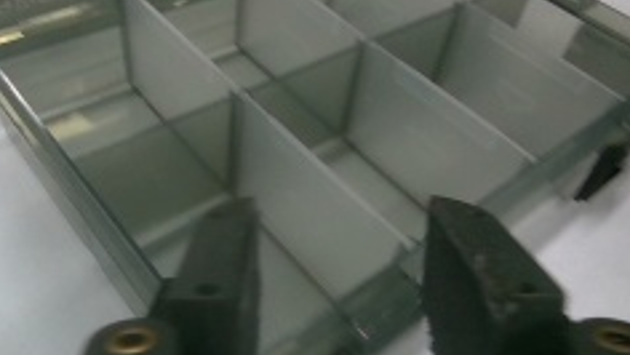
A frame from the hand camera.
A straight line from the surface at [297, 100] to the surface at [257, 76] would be 5 centimetres long.
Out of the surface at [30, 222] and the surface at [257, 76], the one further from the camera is the surface at [257, 76].
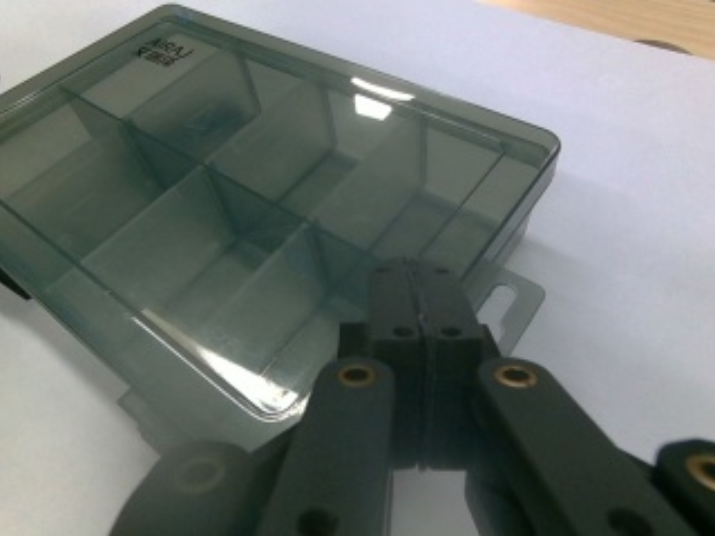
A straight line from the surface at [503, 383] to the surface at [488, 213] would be 8 centimetres long.
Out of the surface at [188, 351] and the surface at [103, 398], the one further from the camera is the surface at [103, 398].
